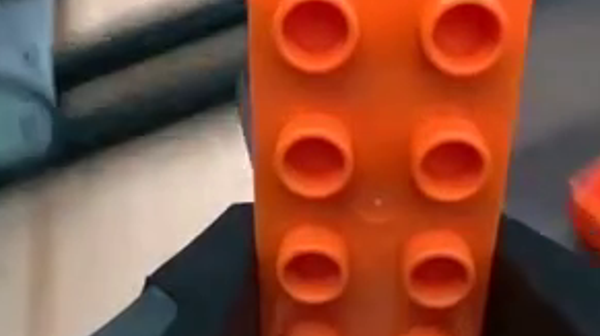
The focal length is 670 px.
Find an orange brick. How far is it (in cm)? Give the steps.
Pixel: (394, 153)
Endpoints: (251, 155), (509, 160)
Size in the image = sqrt((509 - 251)^2 + (160 - 155)^2) = 258 px
Physical size ≈ 3.0 cm
Distance = focal length * physical size / size in the image = 670 * 3.0 / 258 = 7.8 cm
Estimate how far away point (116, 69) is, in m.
0.335
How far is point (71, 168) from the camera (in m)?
0.308
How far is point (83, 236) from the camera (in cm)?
28.4
